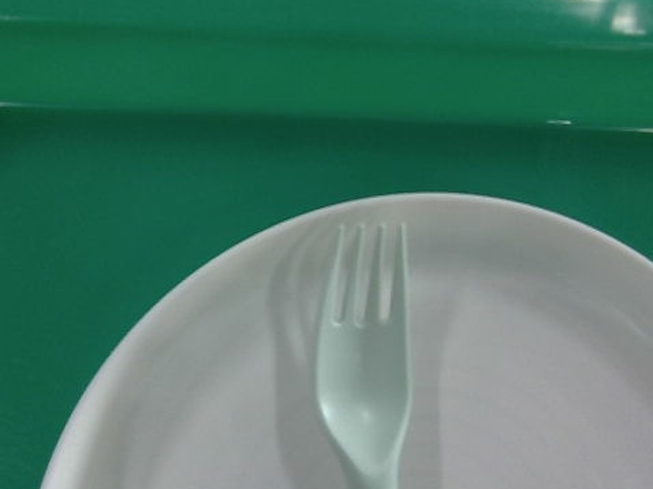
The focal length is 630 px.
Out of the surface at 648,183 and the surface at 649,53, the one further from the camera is the surface at 648,183.
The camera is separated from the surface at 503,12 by 14.6 centimetres.
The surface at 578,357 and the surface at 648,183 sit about 5.4 centimetres from each other.
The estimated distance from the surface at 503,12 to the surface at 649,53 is 3.7 centimetres.
